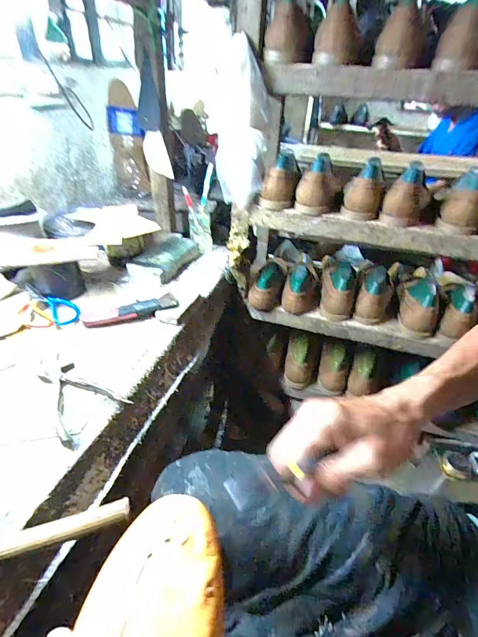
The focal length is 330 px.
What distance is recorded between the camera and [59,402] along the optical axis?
484 millimetres

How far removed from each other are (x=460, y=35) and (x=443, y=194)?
0.285 meters

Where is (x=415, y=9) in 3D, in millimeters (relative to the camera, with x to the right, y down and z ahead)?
(276, -483, 519)

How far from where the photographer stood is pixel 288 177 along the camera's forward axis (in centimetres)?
68.4

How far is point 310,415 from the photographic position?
0.306m

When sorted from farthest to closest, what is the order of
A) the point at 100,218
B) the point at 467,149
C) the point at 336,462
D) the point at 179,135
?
the point at 179,135 → the point at 467,149 → the point at 100,218 → the point at 336,462

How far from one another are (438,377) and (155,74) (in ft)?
2.943

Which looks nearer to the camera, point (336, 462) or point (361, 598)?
point (336, 462)

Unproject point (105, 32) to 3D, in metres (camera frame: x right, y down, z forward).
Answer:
(-0.481, -1.030, 1.190)

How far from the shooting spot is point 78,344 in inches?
22.59

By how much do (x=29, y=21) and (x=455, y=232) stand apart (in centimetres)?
117.7

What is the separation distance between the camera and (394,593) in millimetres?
338

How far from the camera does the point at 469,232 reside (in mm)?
641

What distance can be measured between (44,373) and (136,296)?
0.306 meters

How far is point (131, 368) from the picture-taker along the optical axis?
0.538 meters

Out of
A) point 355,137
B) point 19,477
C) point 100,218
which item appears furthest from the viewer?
point 355,137

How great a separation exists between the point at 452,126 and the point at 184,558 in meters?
1.610

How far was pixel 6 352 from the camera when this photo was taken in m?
0.570

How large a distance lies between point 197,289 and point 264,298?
7.34 inches

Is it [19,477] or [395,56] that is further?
[395,56]

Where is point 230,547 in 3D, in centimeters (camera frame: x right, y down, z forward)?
(-0.9, 25.0, 35.9)

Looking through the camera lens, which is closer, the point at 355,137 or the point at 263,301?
the point at 263,301

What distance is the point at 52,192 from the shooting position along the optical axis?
3.411ft
